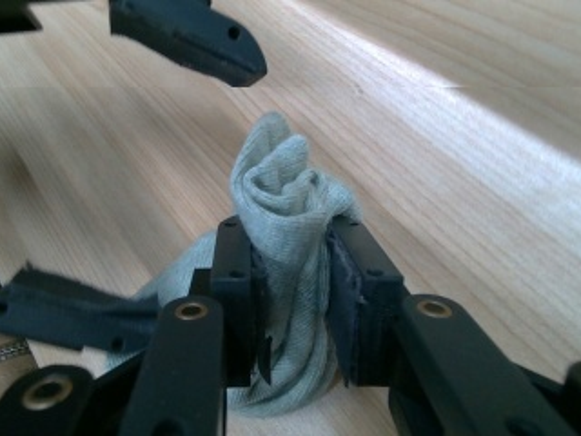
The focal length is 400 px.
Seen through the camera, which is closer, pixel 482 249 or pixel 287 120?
pixel 482 249

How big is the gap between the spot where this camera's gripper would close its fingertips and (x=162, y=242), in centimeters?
5.4

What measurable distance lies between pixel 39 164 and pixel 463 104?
17.8cm

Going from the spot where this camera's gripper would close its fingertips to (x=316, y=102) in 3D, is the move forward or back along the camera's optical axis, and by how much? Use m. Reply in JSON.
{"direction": "forward", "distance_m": 0.019}

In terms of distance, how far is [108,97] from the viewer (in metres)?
0.169

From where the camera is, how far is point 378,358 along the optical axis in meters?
0.070

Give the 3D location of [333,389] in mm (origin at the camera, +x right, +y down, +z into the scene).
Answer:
(11, 46, 106)

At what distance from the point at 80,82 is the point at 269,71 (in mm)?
100

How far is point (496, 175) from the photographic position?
109 mm

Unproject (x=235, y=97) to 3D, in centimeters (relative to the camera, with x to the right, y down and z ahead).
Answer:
(-2.1, -4.4, 14.4)

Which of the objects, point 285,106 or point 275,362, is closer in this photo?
point 275,362

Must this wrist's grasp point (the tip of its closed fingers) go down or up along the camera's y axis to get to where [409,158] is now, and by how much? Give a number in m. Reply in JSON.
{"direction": "up", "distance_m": 0.023}

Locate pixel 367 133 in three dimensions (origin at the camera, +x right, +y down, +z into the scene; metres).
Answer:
(0.023, -0.026, 0.123)

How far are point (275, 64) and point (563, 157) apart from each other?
0.091 meters

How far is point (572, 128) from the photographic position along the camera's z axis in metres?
0.105

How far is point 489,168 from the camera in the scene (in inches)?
4.31

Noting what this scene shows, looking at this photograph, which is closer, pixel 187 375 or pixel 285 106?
pixel 187 375

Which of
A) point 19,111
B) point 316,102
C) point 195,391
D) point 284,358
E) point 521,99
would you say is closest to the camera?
point 195,391

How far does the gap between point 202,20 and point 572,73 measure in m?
0.095

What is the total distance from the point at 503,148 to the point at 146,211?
0.390 feet

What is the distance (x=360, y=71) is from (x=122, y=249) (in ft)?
0.351

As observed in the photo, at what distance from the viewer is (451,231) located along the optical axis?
0.359 feet

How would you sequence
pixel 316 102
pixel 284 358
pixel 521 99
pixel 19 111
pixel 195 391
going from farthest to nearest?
pixel 19 111
pixel 316 102
pixel 521 99
pixel 284 358
pixel 195 391

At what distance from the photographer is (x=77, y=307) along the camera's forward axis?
0.090 meters

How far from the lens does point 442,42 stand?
12.1cm

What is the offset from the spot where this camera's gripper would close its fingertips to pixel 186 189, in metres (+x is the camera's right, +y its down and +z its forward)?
(-0.037, -0.017, 0.030)

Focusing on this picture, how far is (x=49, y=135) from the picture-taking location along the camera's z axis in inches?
7.01
